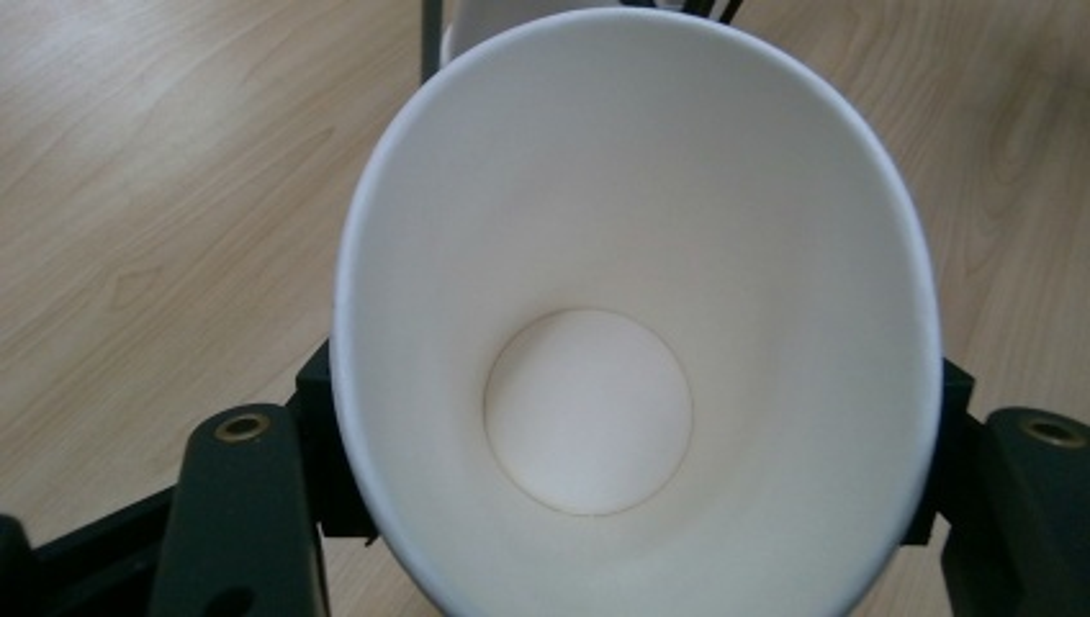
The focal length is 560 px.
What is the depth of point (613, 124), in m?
0.091
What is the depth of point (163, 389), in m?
0.191
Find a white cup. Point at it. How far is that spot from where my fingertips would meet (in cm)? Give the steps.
Where the fingertips would meet: pixel (595, 318), depth ≈ 11.2 cm
White cup: pixel (638, 353), depth ≈ 13.5 cm
Forward = object depth − fingertip depth = 13.5 − 11.2 = 2.3 cm
Right of the fingertips ≈ 1.3 cm
Down from the fingertips ≈ 0.9 cm
Straight-line distance = √(forward² + right² + down²) = √(2.3² + 1.3² + 0.9²) = 2.8 cm
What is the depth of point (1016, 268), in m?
0.286
